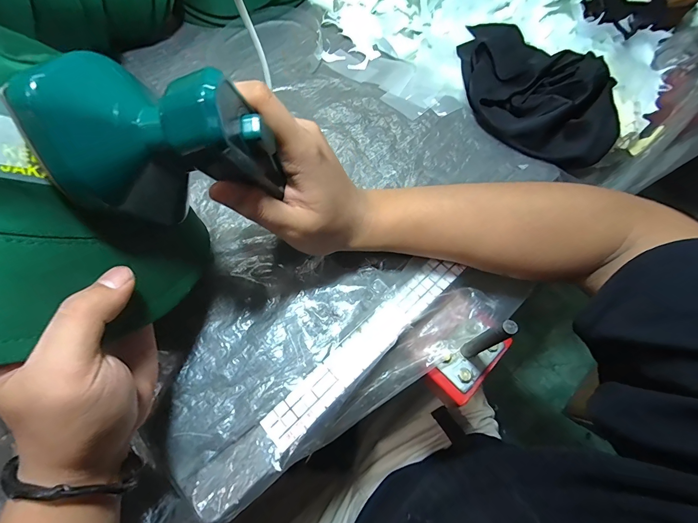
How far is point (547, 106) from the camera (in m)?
0.37
